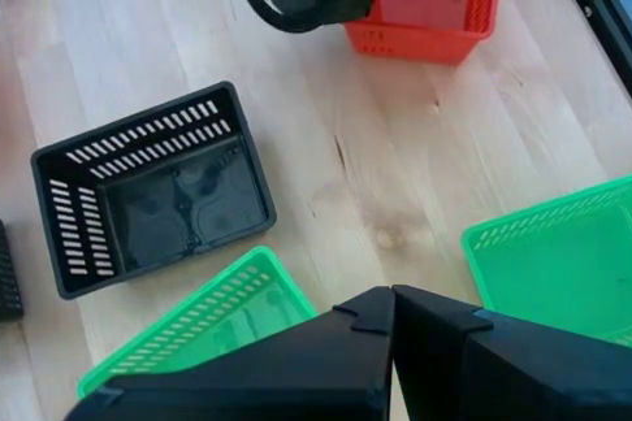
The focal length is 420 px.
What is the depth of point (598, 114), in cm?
31.0
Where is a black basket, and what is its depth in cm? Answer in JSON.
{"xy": [152, 182], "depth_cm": 34.1}
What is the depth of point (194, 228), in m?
0.33
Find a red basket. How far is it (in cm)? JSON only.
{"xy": [384, 39], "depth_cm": 30.5}
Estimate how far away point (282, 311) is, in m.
0.32
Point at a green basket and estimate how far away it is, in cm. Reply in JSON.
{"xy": [606, 264], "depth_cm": 29.6}
